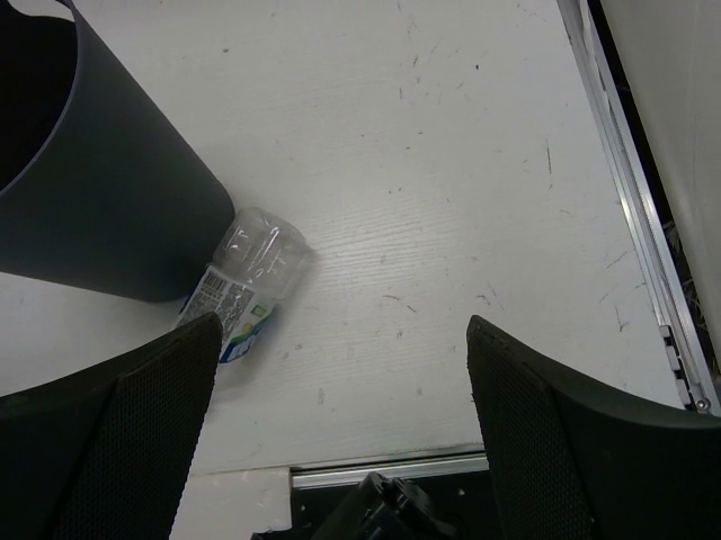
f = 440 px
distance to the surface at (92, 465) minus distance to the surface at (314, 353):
-350 mm
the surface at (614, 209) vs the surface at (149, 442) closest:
the surface at (149, 442)
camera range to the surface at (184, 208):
364 mm
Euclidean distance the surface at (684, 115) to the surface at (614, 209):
114 mm
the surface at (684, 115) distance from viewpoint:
418 mm
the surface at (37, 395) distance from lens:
80 mm
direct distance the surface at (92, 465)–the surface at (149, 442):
21 mm
